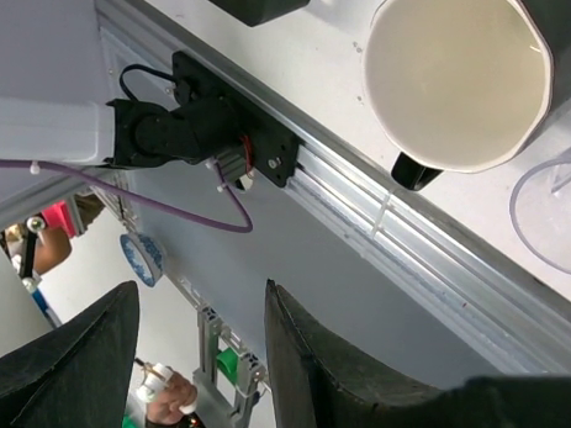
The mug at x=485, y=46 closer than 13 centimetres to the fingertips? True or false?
false
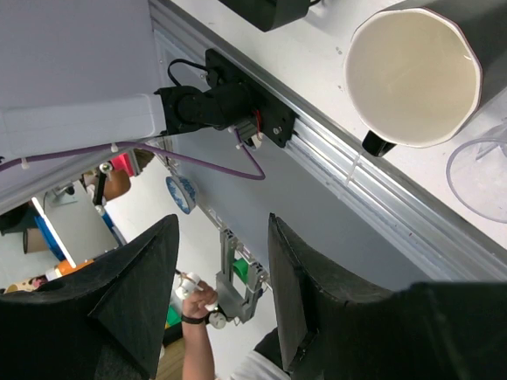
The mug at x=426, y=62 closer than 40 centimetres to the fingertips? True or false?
true
